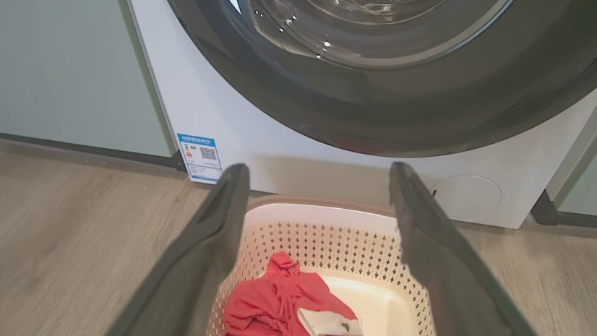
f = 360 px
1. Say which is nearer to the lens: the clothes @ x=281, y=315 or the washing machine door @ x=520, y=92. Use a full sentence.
In this photo, of the clothes @ x=281, y=315 and the washing machine door @ x=520, y=92, the one closer to the camera is the washing machine door.
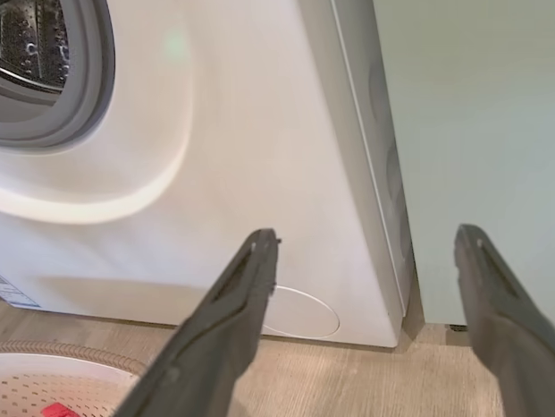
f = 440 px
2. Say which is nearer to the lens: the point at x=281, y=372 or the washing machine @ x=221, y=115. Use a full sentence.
In this photo, of the point at x=281, y=372 and the washing machine @ x=221, y=115, the one closer to the camera is the washing machine @ x=221, y=115.
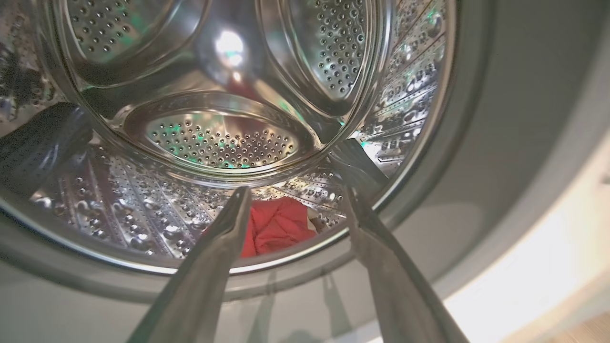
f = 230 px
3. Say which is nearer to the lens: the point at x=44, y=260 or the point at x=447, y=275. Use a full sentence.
In this photo, of the point at x=44, y=260 and the point at x=447, y=275, the one closer to the camera is the point at x=447, y=275.
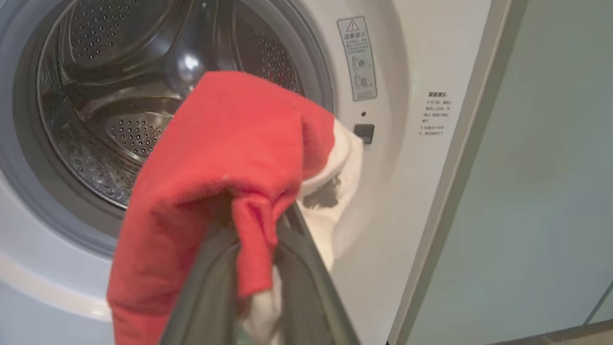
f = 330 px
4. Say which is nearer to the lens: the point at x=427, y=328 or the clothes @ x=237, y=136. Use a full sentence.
In this photo, of the point at x=427, y=328 and the clothes @ x=237, y=136, the one closer to the camera is the clothes @ x=237, y=136.
